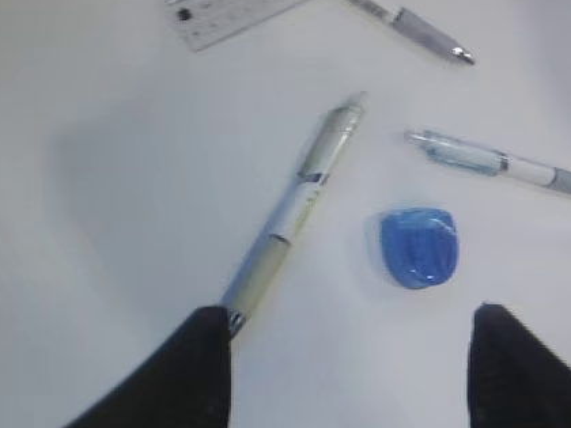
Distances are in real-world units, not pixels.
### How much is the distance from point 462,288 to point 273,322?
~4 inches

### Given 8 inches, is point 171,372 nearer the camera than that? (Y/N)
Y

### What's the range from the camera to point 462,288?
Maybe 14 inches.

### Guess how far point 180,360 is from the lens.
Maybe 4 inches.

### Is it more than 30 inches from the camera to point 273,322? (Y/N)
N

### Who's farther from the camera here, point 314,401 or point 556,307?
Point 556,307 lies farther out.

